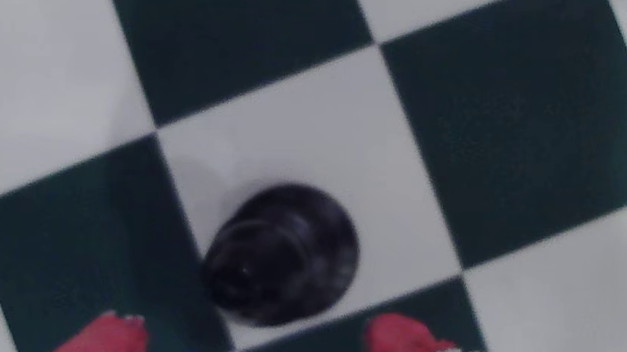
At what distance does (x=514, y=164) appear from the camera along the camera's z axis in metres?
0.14

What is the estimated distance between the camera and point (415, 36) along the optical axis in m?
0.14

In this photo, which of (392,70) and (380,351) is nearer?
(380,351)

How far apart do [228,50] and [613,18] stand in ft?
0.20

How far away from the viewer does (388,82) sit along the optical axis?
14.1 cm

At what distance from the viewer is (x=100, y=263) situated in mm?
147

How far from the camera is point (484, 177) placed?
0.14 meters

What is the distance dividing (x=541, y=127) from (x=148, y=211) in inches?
2.47

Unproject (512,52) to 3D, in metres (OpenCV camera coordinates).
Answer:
(0.031, -0.019, 0.139)

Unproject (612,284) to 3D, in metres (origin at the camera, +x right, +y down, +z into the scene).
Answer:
(0.047, 0.017, 0.137)

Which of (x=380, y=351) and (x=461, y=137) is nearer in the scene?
(x=380, y=351)

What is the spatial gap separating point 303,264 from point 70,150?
0.149 ft

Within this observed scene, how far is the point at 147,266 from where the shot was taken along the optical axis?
146 mm

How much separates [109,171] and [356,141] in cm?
4.0

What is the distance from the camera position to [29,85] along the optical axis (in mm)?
148

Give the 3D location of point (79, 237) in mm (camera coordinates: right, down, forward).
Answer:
(-38, 10, 148)

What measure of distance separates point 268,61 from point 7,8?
0.153 feet

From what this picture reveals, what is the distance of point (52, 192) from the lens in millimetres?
148

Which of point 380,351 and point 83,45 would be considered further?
point 83,45

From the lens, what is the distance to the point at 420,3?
0.14 meters
